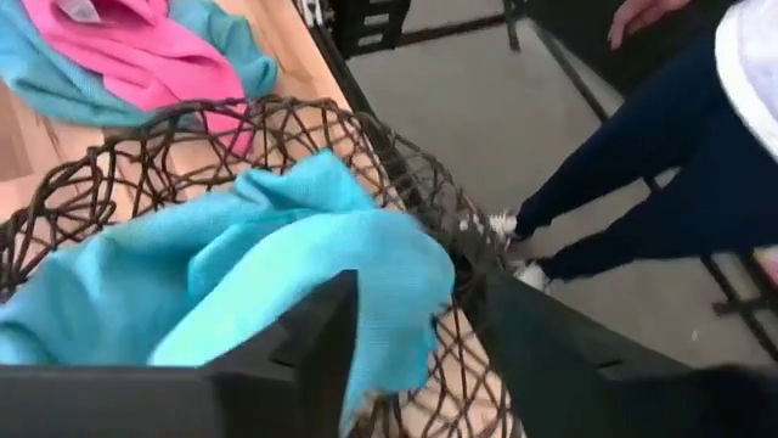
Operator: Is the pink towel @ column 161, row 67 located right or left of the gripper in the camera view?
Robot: Left
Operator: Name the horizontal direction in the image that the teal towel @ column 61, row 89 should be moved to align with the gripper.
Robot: Right
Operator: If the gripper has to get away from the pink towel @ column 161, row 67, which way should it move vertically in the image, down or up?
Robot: Down
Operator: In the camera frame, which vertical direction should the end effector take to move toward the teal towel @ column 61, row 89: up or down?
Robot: Up
